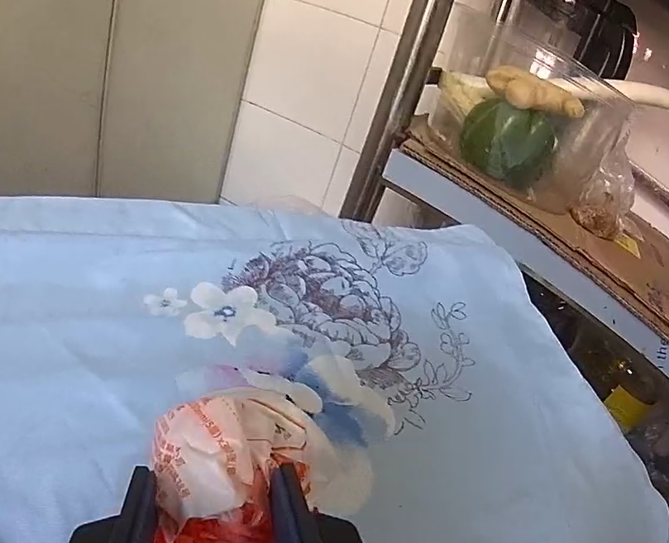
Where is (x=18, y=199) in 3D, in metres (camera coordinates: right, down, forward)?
(-0.189, -0.051, 0.268)

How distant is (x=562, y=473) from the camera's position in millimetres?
265

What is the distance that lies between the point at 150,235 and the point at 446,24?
390 mm

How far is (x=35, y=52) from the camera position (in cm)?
56.8

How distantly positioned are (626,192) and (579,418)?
37.5 centimetres

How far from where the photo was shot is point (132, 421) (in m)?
0.194

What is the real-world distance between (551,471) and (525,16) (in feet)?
2.076

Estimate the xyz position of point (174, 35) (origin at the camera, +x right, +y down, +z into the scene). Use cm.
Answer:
(-25.1, -42.0, 79.2)

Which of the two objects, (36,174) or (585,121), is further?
(36,174)

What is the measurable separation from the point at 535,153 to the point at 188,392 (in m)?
0.417

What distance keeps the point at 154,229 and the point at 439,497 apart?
21.8cm

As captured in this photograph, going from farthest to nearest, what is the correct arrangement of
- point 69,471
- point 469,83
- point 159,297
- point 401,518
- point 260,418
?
point 469,83
point 159,297
point 401,518
point 69,471
point 260,418

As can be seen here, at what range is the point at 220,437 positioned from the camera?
0.382 feet

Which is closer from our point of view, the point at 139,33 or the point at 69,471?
the point at 69,471

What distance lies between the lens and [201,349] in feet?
0.795

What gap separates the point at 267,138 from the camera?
1.081 meters

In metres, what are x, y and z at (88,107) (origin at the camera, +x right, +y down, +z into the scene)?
(-0.369, -0.273, 0.710)

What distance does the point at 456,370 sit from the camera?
11.98 inches

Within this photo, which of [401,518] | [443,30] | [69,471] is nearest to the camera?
[69,471]

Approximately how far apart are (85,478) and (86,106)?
0.699m

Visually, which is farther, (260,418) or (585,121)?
(585,121)

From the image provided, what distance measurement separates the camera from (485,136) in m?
0.492

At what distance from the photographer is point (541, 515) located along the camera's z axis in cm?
23.4
